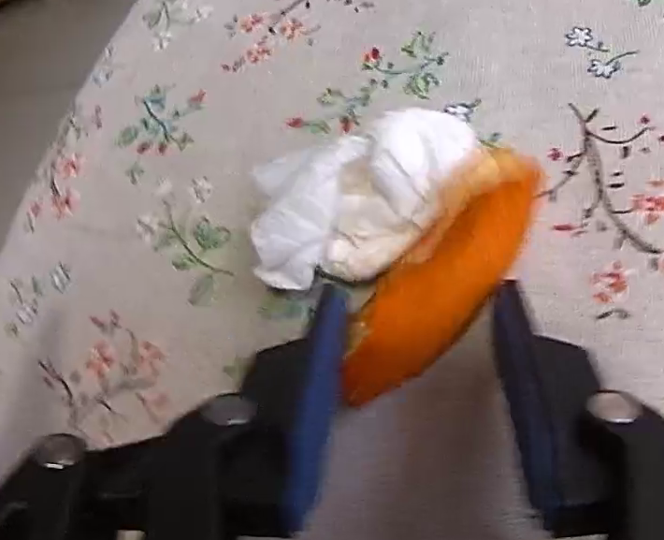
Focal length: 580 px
What's the distance to the spot at (650, 276) from the camera position, in cm? -> 11.3 cm.
How far would I have to move to get from the orange fruit peel at (445, 293) to the crumpled white tissue at (361, 195) in a straight line, in cm? -> 3.2 cm.
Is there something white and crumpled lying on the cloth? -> Yes, a crumpled white item is lying on the cloth.
Is the spot at (10, 385) or the orange fruit peel at (445, 293) the nearer one? -> The orange fruit peel at (445, 293).
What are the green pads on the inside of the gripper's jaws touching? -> The pads are blue, not green.
depth from camera for the crumpled white tissue at (361, 195)
I need it in cm. -> 13.0 cm.
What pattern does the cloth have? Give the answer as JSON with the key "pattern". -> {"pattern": "floral"}
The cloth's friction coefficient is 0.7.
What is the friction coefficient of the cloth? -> 0.7
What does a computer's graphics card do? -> A graphics card produces the images that a computer shows on its screen.
